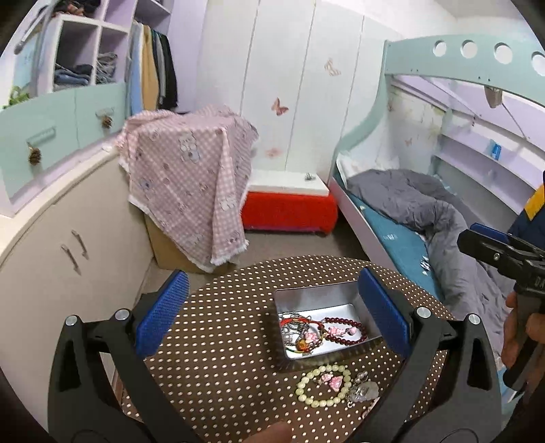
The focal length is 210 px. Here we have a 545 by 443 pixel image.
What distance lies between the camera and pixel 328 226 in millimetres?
1529

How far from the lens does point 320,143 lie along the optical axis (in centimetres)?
154.0

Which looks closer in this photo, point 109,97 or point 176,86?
point 109,97

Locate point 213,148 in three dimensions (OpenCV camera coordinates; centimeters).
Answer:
(-23.6, -24.5, 77.3)

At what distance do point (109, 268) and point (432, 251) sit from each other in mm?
1459

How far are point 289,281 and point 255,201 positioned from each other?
40.88 inches

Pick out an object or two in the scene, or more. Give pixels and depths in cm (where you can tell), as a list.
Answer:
- pink checked cloth [190,177]: 81.8 cm
- round brown dotted table [221,340]: 23.3 cm
- dark red bead bracelet [361,328]
- clear pendant [364,392]
- silver tin [313,296]: 26.4 cm
- grey duvet [408,200]: 110.1 cm

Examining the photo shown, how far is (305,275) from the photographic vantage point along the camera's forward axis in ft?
1.159

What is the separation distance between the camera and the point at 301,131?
4.862 ft

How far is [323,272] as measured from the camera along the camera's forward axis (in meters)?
0.361

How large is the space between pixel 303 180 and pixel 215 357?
138.6cm

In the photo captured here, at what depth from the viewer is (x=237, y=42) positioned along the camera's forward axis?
1.073 m

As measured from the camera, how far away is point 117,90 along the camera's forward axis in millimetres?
623

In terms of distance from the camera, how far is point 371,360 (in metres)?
0.217

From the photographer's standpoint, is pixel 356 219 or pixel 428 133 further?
pixel 428 133

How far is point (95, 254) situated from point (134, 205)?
13.87 inches

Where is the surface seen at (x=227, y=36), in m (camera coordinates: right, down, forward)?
(-0.315, -1.179, 1.038)

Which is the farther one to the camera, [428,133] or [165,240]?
[428,133]
